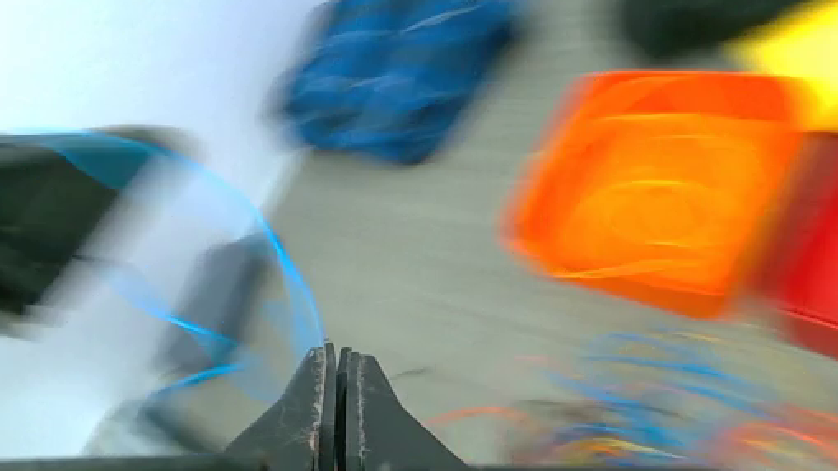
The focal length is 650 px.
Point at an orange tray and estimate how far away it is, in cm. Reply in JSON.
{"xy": [646, 203], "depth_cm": 55.3}
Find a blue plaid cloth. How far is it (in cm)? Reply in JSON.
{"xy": [405, 51], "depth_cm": 79.8}
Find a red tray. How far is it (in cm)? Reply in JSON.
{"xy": [828, 290], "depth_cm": 44.4}
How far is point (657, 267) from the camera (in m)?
0.520
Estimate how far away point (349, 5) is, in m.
0.917
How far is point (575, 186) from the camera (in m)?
0.603
